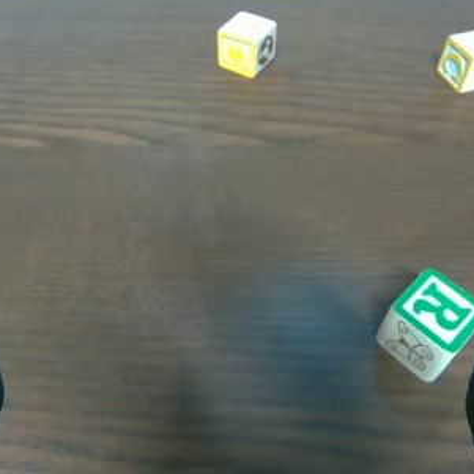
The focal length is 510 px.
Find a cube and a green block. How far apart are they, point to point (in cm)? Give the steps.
Cube: at (246, 35), depth: about 34.1 cm
Green block: at (435, 303), depth: about 21.0 cm
Gap across the image: about 16.7 cm
Depth gap = 34.1 - 21.0 = 13.1 cm
Distance = sqrt(gap across the image^2 + depth gap^2) = sqrt(16.7^2 + 13.1^2) = 21.2 cm
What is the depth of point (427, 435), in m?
0.20
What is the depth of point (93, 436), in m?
0.20
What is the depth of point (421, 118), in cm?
33.2
